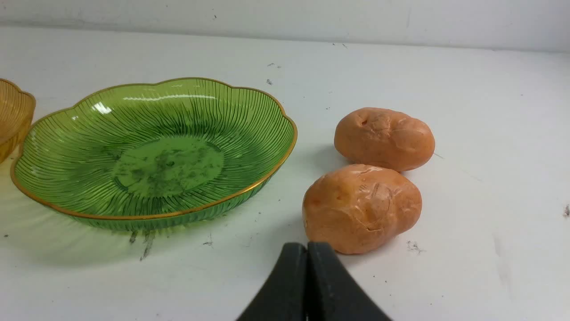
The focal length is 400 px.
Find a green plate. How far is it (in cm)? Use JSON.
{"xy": [145, 159], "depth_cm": 40.9}
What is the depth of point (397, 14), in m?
0.705
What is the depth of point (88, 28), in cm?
76.4
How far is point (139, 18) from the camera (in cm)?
74.4
